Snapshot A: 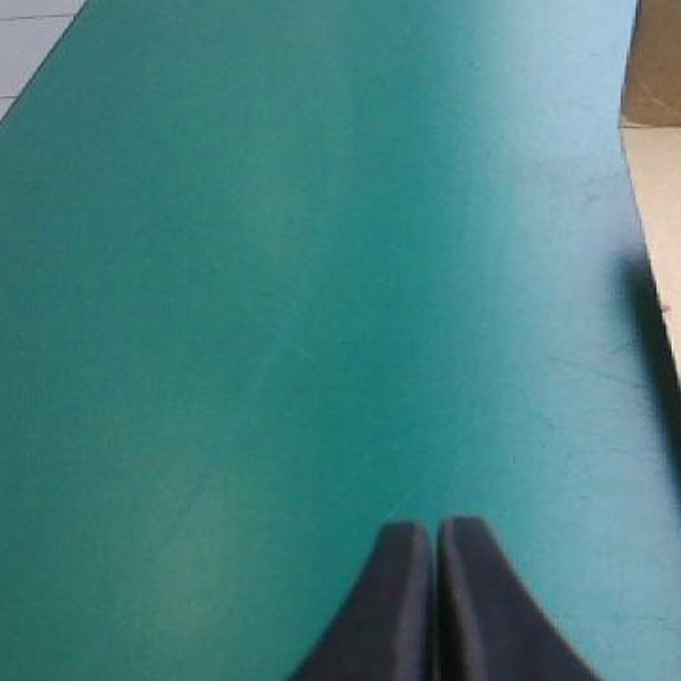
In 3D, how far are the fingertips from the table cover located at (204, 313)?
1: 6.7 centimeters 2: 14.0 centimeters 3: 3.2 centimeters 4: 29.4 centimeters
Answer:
4
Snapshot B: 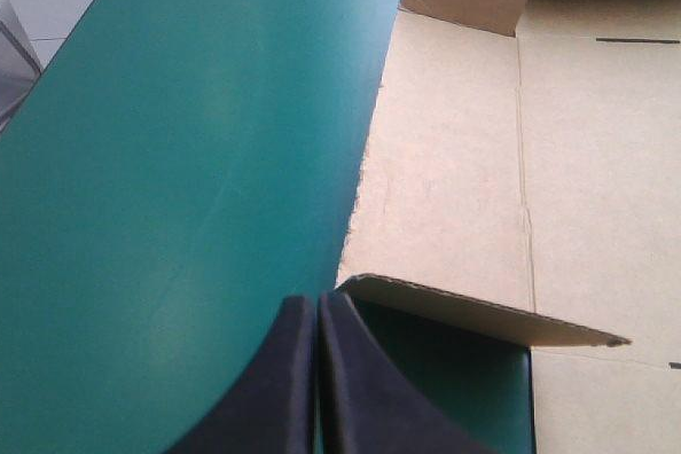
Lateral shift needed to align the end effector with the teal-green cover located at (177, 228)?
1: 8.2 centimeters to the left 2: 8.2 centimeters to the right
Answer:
1
